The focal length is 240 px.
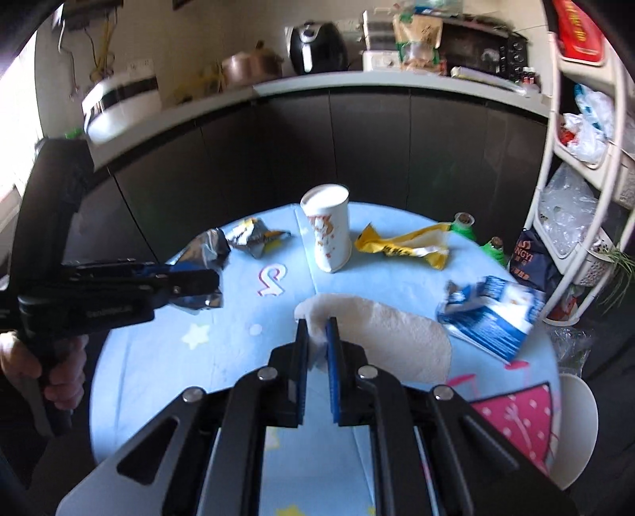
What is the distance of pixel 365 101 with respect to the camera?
2.441 feet

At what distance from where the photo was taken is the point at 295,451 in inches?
5.93

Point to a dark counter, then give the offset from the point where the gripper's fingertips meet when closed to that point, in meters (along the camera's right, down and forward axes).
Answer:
(318, 131), offset (-0.001, -0.566, 0.748)

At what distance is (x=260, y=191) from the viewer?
103.6 centimetres

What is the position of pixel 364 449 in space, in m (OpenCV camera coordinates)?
(0.036, 0.143, 0.146)

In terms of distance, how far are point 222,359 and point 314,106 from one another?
924 mm

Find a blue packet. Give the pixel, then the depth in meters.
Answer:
(492, 310), 0.179 meters

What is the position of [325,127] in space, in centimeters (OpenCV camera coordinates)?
(2.8, -53.7, 85.8)

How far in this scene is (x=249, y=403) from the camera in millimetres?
61

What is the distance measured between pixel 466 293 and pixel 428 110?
821 mm

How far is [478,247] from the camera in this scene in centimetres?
28.8

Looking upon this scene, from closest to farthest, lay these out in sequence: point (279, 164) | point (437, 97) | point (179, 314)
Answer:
point (179, 314), point (437, 97), point (279, 164)

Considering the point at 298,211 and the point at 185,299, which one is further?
the point at 298,211

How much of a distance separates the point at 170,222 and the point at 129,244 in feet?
0.49

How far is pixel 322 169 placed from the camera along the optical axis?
98.9 centimetres

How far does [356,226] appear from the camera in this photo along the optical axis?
13.96 inches

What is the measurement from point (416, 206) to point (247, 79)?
3.104 ft

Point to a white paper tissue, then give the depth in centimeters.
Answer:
[381,330], 13.3 centimeters

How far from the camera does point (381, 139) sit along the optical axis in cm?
82.8

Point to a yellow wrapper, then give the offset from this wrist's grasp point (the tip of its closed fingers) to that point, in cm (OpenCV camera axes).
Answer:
(405, 246), offset (10.1, -5.6, 14.4)

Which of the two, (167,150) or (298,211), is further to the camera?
(167,150)
